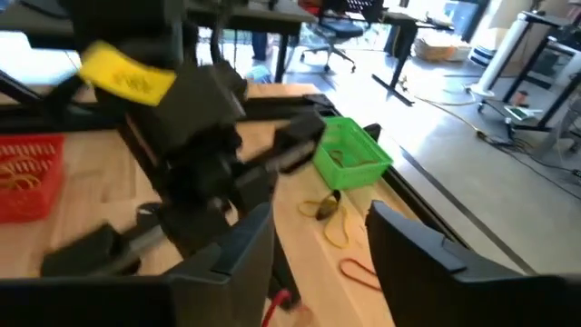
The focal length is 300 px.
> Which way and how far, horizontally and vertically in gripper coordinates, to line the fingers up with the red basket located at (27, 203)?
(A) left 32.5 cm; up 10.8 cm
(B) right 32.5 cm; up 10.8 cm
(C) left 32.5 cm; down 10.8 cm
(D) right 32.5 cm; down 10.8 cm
C
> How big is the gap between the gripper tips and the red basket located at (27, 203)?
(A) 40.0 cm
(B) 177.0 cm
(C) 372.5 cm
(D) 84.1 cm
A
